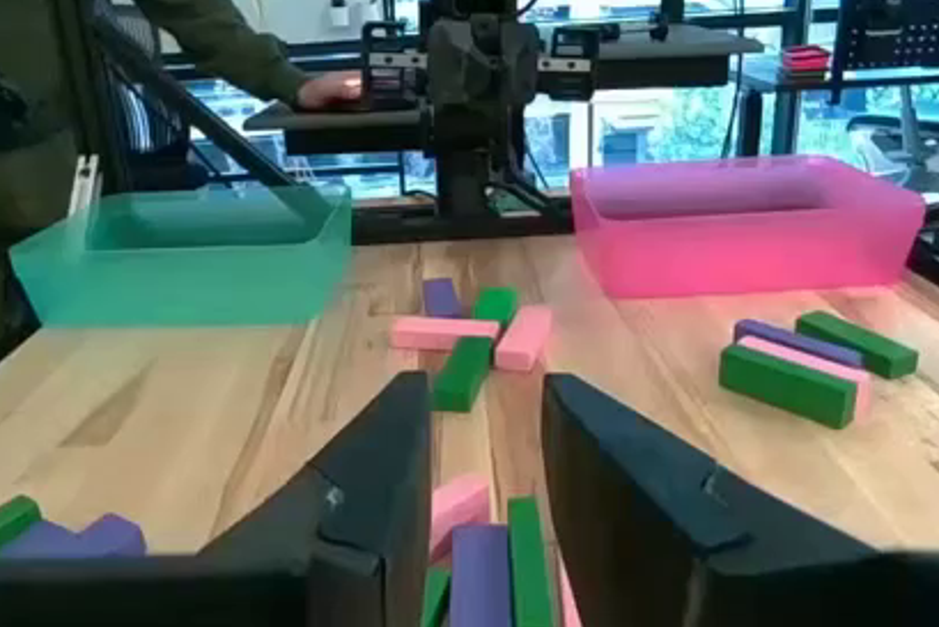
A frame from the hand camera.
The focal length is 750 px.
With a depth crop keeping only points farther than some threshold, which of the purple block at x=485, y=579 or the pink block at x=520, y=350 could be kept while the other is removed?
The pink block.
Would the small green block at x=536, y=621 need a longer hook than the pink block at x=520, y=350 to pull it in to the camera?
No.
